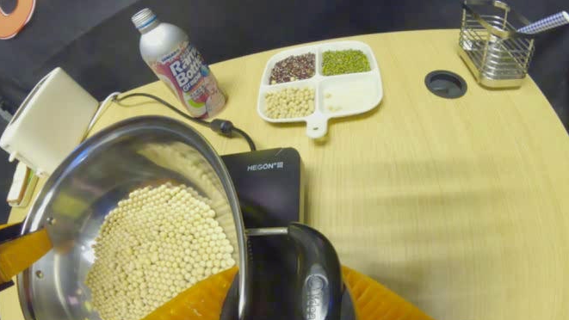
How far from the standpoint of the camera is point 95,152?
215mm

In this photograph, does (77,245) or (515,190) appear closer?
(515,190)

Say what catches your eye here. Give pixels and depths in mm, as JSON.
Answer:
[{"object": "induction cooktop", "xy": [268, 188], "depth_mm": 226}, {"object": "counter", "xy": [471, 209], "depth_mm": 192}]

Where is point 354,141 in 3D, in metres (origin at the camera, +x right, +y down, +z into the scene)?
(0.071, -0.021, 0.273)

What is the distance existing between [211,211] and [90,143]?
0.461 feet

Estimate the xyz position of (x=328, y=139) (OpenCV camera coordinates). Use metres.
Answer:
(0.046, -0.024, 0.285)

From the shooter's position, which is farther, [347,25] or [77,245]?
[347,25]

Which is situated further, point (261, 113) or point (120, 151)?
point (261, 113)

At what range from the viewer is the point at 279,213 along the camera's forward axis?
210 millimetres

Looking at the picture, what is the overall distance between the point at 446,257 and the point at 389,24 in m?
0.475

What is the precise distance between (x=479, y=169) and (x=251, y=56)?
1.276ft

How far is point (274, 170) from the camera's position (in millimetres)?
234

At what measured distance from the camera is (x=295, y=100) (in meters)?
0.323

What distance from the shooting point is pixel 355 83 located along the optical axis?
306mm

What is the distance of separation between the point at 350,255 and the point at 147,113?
43.9cm

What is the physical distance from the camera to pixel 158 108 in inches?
17.95

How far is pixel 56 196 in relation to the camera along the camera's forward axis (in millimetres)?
206

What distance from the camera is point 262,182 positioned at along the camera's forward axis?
0.231m
